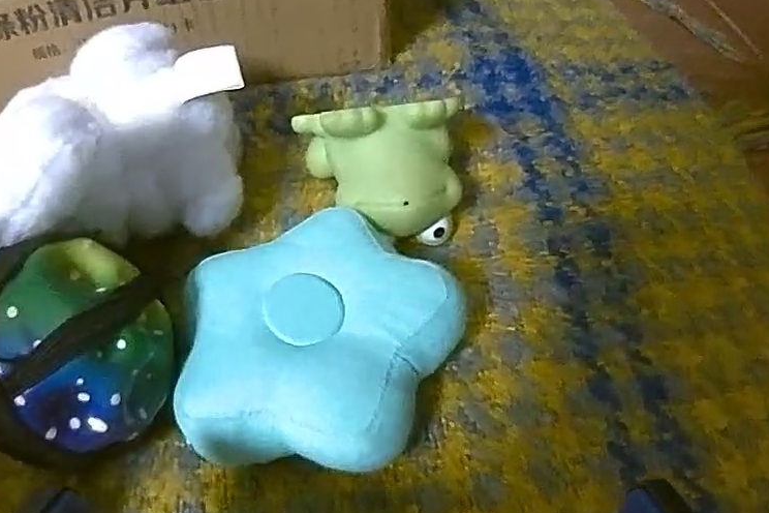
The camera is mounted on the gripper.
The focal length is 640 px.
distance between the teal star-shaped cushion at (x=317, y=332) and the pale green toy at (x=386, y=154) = 0.062 meters
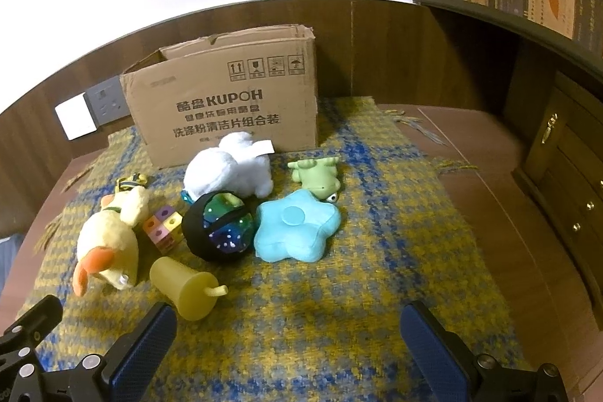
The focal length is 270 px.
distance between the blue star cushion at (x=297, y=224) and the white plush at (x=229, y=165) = 0.076 meters
